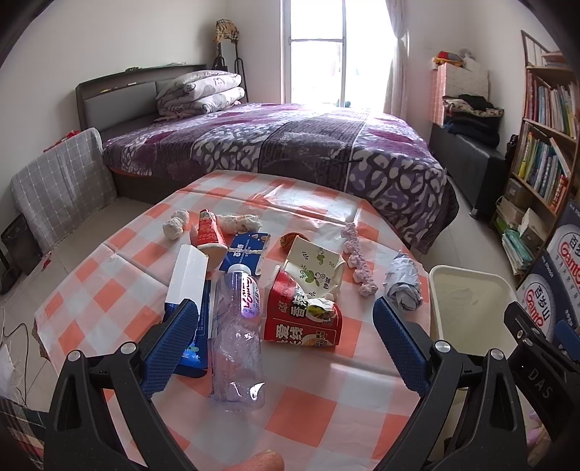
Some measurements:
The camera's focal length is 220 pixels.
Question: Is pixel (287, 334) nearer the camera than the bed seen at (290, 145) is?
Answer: yes

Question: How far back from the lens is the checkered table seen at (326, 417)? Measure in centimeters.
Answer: 16.7

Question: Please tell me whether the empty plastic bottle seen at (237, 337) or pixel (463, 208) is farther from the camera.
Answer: pixel (463, 208)

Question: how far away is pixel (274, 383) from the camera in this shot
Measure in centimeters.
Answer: 19.9

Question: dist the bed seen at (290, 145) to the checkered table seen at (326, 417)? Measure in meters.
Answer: 0.612

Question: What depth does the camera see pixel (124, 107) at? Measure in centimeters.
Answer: 119.3

